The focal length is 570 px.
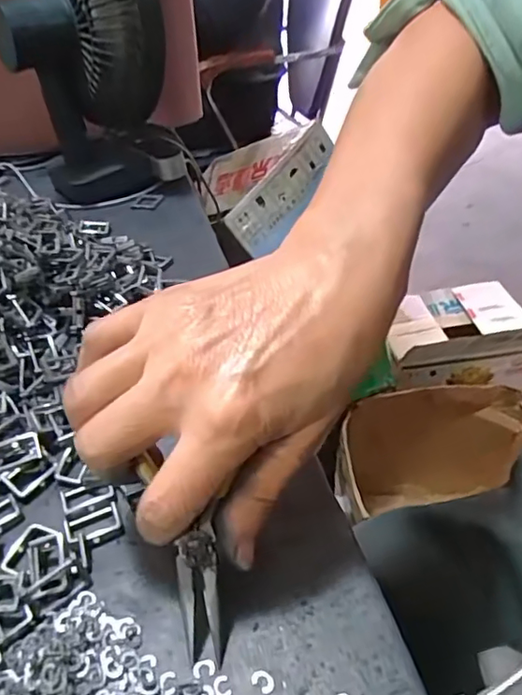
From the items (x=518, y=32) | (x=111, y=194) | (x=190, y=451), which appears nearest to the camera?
(x=190, y=451)

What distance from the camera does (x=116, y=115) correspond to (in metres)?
0.56

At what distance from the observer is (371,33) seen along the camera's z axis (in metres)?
0.35

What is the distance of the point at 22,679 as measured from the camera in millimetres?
205

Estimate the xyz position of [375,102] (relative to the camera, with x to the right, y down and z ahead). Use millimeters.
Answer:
(60, -129, 304)

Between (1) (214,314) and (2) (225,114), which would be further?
(2) (225,114)

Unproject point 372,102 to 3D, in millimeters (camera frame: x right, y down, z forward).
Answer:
(59, -130, 307)

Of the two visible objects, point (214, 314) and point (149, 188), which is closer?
point (214, 314)

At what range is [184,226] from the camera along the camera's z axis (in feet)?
1.62

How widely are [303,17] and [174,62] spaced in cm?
113.0

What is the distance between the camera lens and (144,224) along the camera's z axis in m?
0.50

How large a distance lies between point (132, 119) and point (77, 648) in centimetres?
50.4

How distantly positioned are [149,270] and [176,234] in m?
0.08

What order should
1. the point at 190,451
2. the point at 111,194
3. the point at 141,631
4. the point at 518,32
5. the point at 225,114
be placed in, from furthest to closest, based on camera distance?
1. the point at 225,114
2. the point at 111,194
3. the point at 518,32
4. the point at 141,631
5. the point at 190,451

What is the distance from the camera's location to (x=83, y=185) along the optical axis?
52.3 cm

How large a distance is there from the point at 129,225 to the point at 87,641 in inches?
14.23

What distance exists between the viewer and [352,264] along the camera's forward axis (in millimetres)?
217

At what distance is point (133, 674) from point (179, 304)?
14.1cm

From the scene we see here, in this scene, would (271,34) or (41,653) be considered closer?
(41,653)

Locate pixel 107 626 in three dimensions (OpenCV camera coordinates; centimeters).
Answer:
(-6.2, 11.1, 22.0)

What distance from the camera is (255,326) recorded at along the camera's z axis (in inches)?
8.08

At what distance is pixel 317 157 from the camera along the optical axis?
776 mm

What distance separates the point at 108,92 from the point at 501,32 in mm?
348
